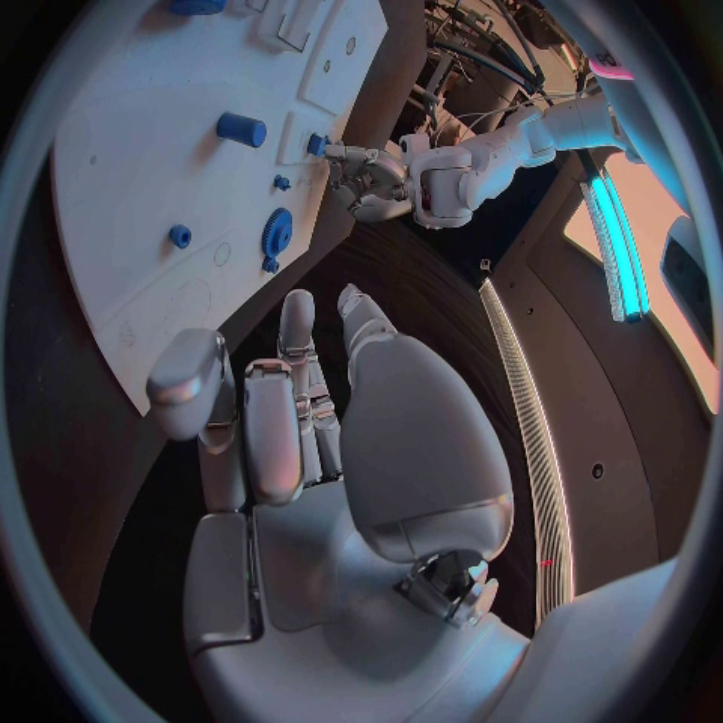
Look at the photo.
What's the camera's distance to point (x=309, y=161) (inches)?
9.2 in
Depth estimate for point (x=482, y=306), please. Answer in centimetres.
255.8 cm
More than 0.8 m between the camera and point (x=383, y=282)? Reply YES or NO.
YES
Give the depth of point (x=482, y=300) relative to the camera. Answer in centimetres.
269.0 cm
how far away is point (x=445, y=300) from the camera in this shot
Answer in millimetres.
1825 mm
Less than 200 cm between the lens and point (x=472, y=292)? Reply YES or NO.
NO
